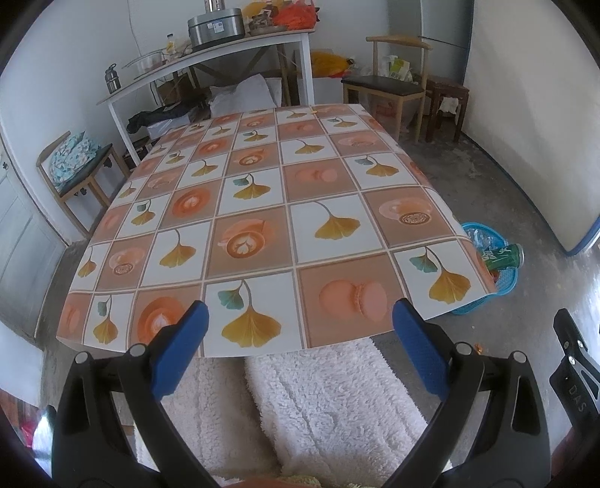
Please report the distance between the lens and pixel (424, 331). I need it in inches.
3.0

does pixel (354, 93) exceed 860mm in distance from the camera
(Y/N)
Y

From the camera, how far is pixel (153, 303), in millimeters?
215

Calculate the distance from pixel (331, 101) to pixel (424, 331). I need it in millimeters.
1998

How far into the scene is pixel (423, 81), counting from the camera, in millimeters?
979

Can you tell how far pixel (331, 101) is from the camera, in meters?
1.667

